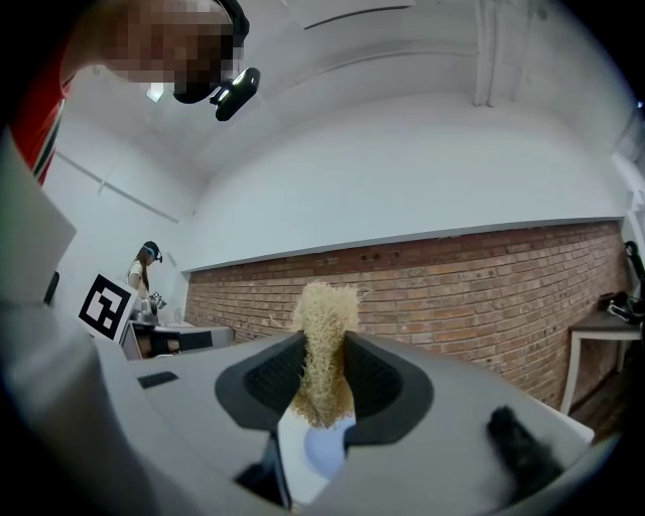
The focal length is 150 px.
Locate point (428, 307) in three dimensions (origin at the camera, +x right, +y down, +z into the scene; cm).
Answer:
(55.5, 26.2, 69.2)

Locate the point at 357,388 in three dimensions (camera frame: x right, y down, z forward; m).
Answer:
(0.022, 0.086, 0.081)

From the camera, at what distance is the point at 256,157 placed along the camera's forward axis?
169.0cm

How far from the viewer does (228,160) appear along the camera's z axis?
2039mm

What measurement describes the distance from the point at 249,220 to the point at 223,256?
0.43 meters

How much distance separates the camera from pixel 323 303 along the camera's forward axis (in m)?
0.12

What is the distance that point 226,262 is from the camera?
1.25 m

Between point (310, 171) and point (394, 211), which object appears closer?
point (394, 211)

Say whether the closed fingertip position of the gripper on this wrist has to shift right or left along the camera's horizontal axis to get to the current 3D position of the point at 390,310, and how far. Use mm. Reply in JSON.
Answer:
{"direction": "right", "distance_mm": 371}

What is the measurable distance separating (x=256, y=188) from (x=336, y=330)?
5.451ft

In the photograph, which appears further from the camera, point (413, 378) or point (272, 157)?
point (272, 157)

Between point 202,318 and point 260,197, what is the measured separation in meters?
1.52

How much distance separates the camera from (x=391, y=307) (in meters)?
0.77

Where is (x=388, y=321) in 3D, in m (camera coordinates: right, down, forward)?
(0.350, 0.345, 0.753)

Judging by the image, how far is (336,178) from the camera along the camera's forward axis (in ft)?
3.35

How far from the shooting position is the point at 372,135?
1.04 m

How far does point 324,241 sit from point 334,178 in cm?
50.0

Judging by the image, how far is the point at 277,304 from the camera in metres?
1.06

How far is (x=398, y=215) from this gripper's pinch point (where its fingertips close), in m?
0.83

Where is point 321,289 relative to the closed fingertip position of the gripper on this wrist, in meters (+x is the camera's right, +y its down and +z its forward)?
(0.006, -0.028, 0.014)

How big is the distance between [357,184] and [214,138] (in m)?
2.40

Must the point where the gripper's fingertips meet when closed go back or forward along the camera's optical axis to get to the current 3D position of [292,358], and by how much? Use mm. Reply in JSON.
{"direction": "back", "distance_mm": 20}

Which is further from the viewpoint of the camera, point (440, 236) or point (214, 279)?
point (214, 279)

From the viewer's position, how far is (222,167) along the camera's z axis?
84.23 inches

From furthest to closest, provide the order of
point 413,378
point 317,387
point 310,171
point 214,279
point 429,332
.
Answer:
point 214,279 → point 310,171 → point 429,332 → point 317,387 → point 413,378

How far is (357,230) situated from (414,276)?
415mm

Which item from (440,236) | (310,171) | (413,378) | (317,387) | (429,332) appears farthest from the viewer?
(310,171)
